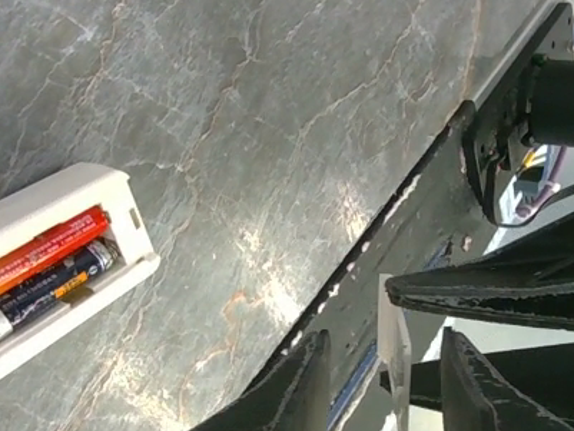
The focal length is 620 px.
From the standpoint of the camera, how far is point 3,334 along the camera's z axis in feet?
0.55

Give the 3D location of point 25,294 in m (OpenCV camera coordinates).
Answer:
(-0.067, 0.021, 0.173)

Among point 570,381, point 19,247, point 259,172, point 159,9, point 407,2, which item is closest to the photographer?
point 570,381

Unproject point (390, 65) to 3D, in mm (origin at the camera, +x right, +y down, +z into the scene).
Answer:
(54, -77, 318)

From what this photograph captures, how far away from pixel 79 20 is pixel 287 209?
0.375 feet

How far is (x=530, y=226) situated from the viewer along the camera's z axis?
0.51 m

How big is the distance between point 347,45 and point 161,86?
10.6 centimetres

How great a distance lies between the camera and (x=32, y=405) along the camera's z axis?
0.20m

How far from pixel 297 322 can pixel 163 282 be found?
0.09 metres

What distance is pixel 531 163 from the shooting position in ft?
1.61

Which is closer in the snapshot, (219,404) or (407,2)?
(219,404)

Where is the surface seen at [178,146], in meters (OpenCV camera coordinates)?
(-0.036, -0.023, 0.226)

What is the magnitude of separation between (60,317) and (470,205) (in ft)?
1.00

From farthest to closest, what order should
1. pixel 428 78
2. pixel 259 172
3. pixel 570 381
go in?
pixel 428 78 → pixel 259 172 → pixel 570 381

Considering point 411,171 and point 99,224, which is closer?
point 99,224

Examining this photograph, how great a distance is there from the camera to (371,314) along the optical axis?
0.34m

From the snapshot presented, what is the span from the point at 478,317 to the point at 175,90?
13.2 cm

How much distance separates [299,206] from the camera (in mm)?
282

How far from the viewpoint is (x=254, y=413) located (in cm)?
9.3

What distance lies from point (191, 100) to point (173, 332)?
0.278ft

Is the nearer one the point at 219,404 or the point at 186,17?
the point at 186,17

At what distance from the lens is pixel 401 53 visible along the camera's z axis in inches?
12.77

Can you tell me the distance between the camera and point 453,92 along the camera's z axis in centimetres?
37.5
